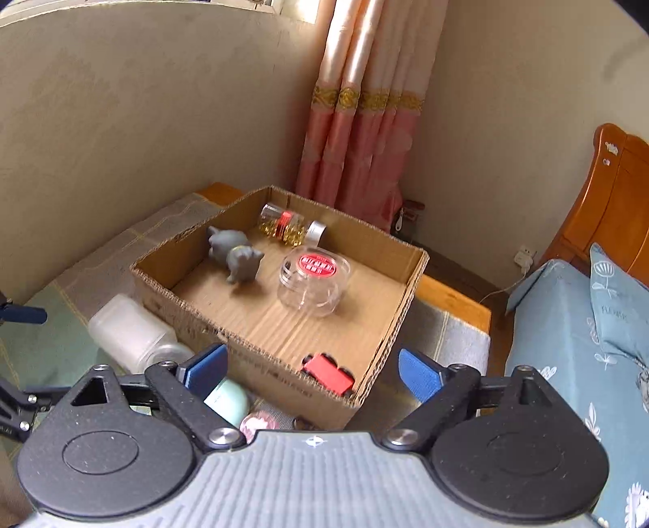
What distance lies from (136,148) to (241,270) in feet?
0.903

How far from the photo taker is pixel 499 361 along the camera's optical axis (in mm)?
945

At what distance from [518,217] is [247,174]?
3.735 ft

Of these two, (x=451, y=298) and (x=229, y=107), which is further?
(x=229, y=107)

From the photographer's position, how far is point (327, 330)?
335mm

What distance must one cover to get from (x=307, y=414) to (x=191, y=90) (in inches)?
19.69

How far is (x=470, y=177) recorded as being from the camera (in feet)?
3.697

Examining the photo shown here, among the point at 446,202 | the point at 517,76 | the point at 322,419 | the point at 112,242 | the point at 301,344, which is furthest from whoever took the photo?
the point at 446,202

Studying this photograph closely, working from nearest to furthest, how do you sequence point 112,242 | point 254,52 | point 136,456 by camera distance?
point 136,456 → point 112,242 → point 254,52

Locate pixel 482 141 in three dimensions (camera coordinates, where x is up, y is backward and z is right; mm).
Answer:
(569, -1021, 699)

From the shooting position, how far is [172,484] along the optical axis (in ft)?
0.127

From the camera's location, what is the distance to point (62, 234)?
32.4 cm

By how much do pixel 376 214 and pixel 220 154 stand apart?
2.269 feet

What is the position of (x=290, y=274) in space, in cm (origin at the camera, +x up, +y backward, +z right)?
(0.5, -33.5, -2.6)

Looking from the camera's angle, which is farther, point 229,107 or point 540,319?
point 540,319

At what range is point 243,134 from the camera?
22.78 inches

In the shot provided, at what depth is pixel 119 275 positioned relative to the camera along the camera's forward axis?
34.9 cm

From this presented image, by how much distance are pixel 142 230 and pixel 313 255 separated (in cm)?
28.1

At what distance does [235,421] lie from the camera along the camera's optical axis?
23.7 cm

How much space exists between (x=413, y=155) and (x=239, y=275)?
45.77 inches

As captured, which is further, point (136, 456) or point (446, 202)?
point (446, 202)

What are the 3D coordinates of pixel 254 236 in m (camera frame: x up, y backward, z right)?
(0.061, -0.434, -0.085)

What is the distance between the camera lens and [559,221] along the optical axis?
97.2cm
